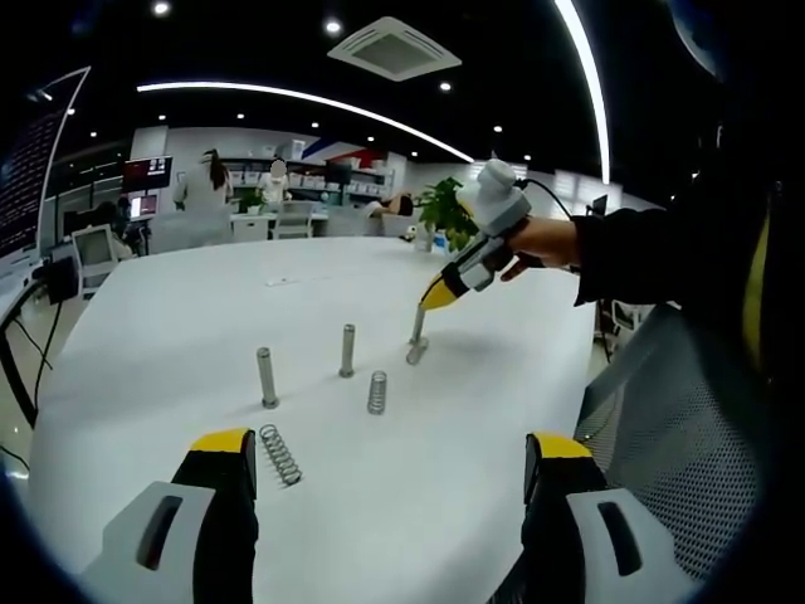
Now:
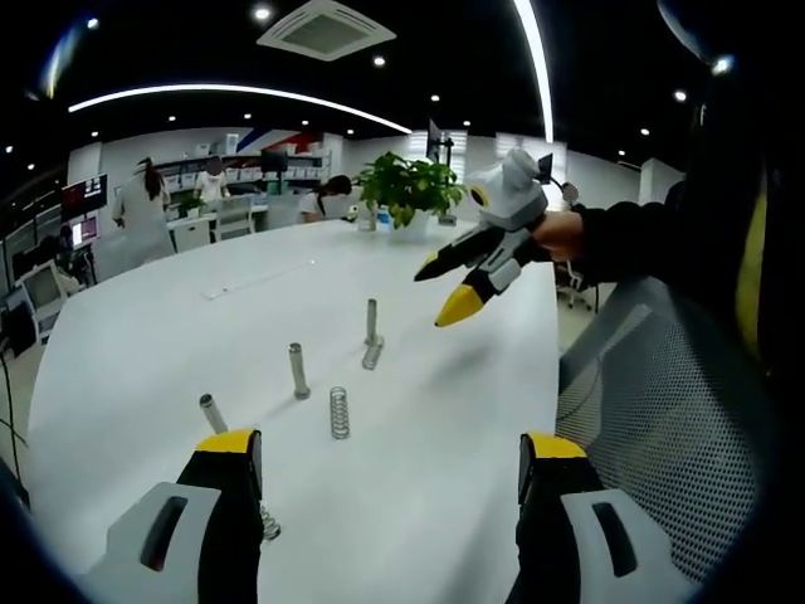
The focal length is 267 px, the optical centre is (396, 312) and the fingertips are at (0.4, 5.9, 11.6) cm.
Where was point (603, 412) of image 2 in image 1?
[618, 432]
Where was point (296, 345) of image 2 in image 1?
[351, 326]
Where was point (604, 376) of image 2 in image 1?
[623, 401]
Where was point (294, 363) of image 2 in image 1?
[346, 341]
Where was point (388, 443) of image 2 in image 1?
[417, 425]
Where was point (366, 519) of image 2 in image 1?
[385, 485]
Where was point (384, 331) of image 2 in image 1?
[429, 335]
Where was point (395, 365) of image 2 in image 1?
[435, 364]
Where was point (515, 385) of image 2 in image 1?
[541, 398]
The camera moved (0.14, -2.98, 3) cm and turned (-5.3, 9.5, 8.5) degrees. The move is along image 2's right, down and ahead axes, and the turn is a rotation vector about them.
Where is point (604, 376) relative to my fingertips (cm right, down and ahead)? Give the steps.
Match in image 1: (623, 401)
Lens distortion: too large to triangulate
Estimated depth ≈ 22.6 cm
Right of the camera ≈ 23.4 cm
Down from the camera ≈ 7.2 cm
Offset = (right, down, depth) - fingertips = (23.4, 7.2, 22.6) - (0.4, 5.9, 11.6) = (23.0, 1.3, 11.0) cm
Between the fingers? no
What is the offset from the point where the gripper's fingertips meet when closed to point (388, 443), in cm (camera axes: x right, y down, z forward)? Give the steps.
Match in image 1: (417, 425)
Lens distortion: too large to triangulate
Estimated depth ≈ 20.4 cm
Right of the camera ≈ -0.7 cm
Down from the camera ≈ 10.9 cm
Offset = (right, down, depth) - fingertips = (-0.7, 10.9, 20.4) - (0.4, 5.9, 11.6) = (-1.1, 5.0, 8.8) cm
Between the fingers? no
